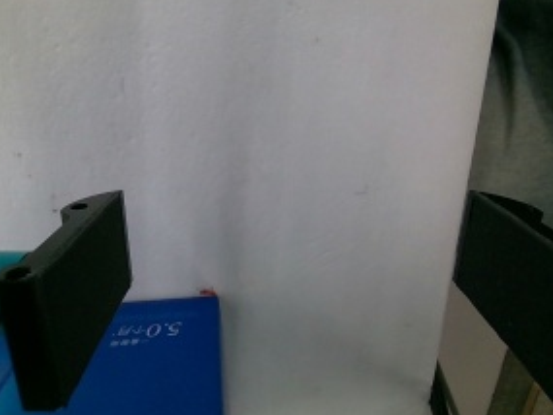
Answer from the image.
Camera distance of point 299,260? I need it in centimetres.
Around 24.4 centimetres.
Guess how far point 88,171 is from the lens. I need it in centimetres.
I'd say 20.6 centimetres.
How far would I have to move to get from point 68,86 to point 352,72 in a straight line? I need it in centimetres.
They're about 13.6 centimetres apart.
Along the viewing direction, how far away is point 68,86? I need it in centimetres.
Roughly 19.1 centimetres.
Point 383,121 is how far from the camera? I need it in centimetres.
Depth: 22.2 centimetres.
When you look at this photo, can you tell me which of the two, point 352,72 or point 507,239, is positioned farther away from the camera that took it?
That's point 352,72.
